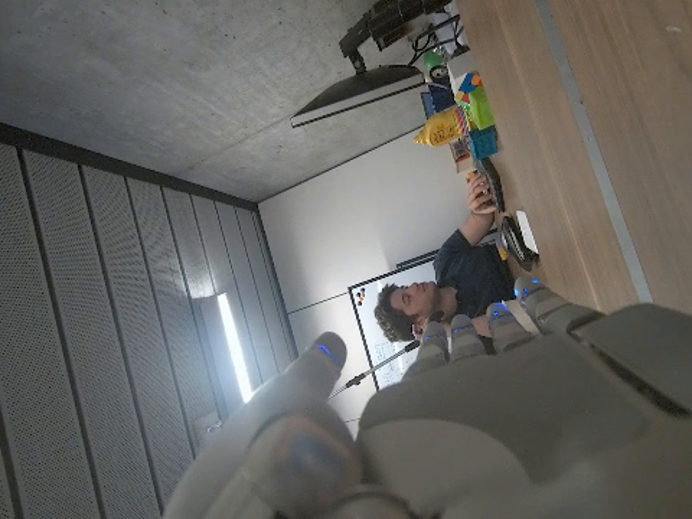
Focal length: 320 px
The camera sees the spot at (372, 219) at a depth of 2415 millimeters.
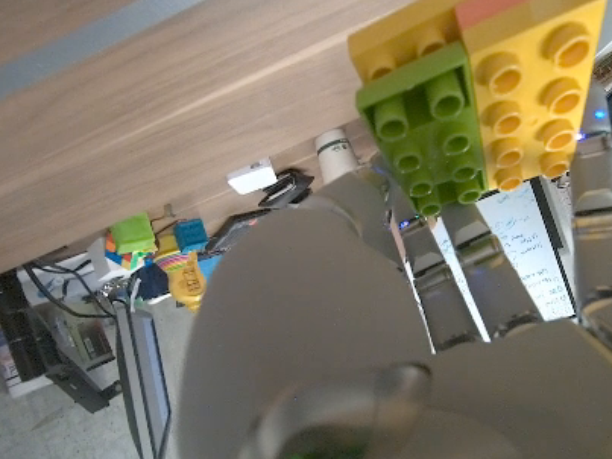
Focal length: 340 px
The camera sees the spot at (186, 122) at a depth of 356 millimeters.
